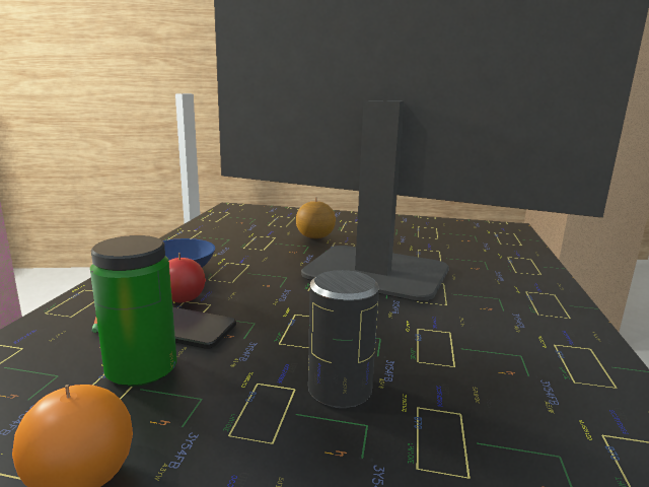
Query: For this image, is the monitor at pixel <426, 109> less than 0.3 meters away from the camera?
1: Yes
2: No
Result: 2: No
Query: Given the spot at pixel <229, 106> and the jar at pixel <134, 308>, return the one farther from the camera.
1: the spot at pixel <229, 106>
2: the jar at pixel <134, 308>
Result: 1: the spot at pixel <229, 106>
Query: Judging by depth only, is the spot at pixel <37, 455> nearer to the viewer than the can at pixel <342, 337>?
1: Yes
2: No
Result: 1: Yes
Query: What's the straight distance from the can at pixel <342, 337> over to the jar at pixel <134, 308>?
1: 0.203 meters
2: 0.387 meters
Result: 1: 0.203 meters
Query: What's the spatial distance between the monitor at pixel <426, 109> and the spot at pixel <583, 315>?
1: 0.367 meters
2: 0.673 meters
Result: 1: 0.367 meters
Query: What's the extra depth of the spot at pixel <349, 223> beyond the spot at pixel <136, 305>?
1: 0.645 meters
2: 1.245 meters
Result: 1: 0.645 meters
